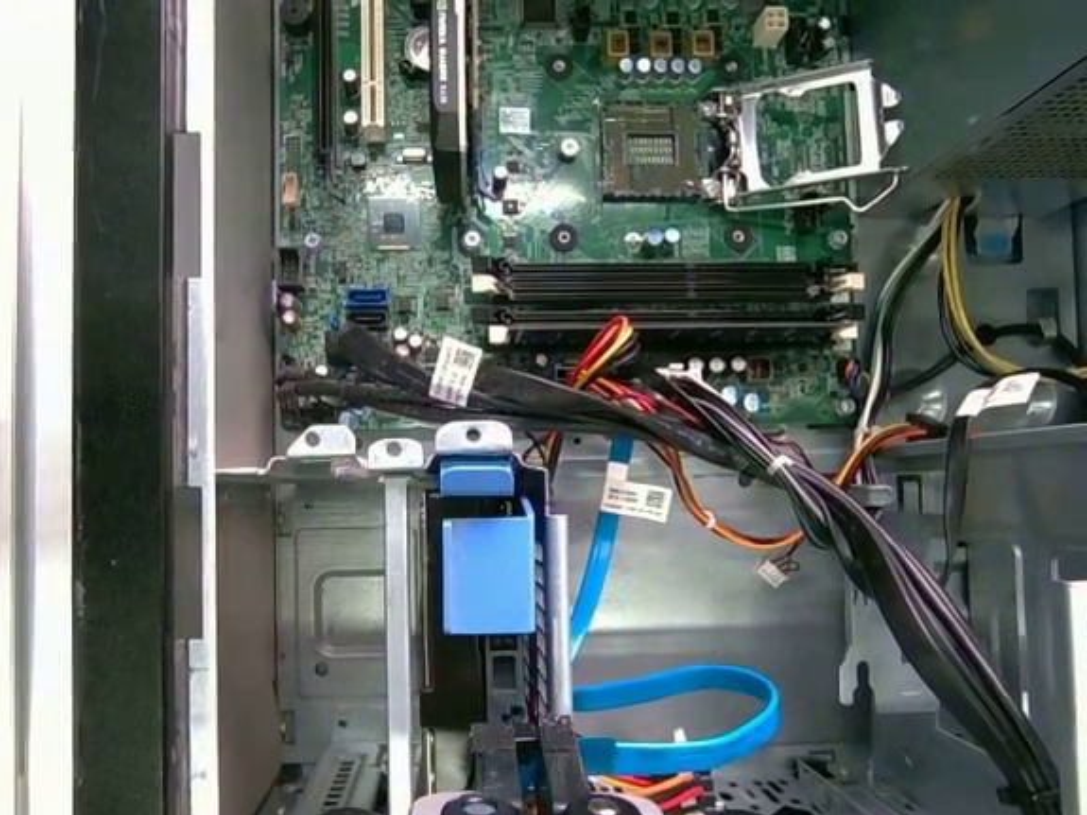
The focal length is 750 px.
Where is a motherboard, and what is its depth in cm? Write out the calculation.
Pixel: (501, 165)
Opposite edges: (276, 212), (847, 212)
Apparent span = 847 − 276 = 571 px
Real span ≈ 24.2 cm
Distance from the camera = focal length × real span ÷ apparent span = 750 × 24.2 ÷ 571 = 31.8 cm
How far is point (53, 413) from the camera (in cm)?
15.8
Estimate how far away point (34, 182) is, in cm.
16.2
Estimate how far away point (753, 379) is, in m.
0.31
